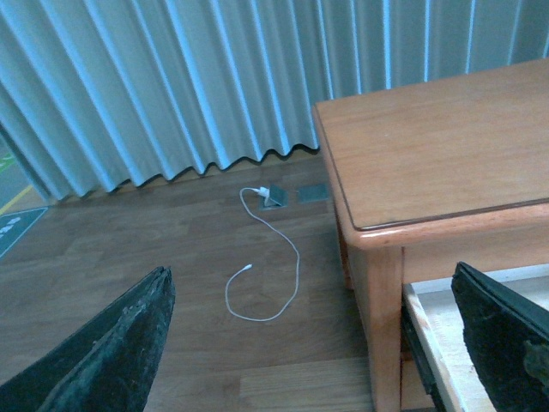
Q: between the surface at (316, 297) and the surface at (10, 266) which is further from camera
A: The surface at (10, 266).
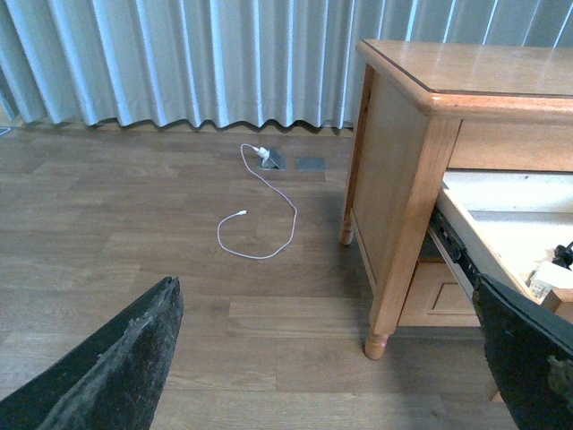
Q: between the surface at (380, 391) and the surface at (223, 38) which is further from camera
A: The surface at (223, 38).
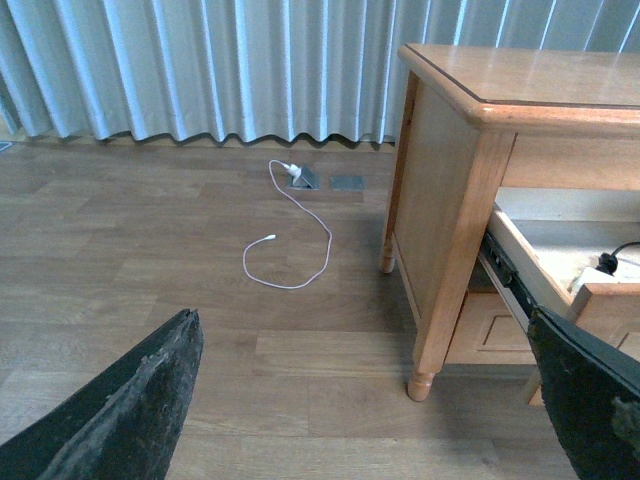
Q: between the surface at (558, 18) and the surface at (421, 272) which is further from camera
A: The surface at (558, 18).
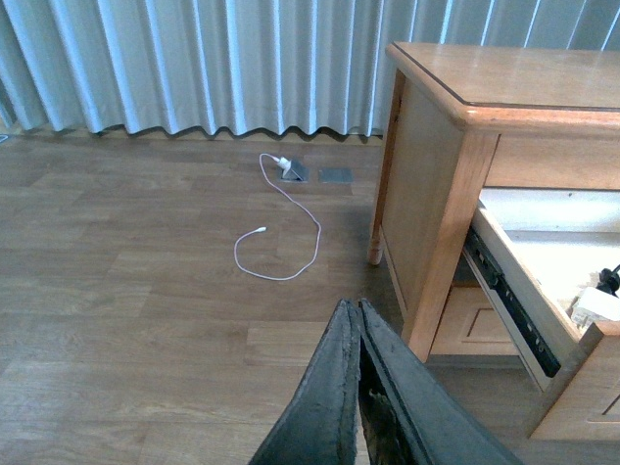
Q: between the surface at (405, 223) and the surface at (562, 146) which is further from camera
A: The surface at (405, 223).
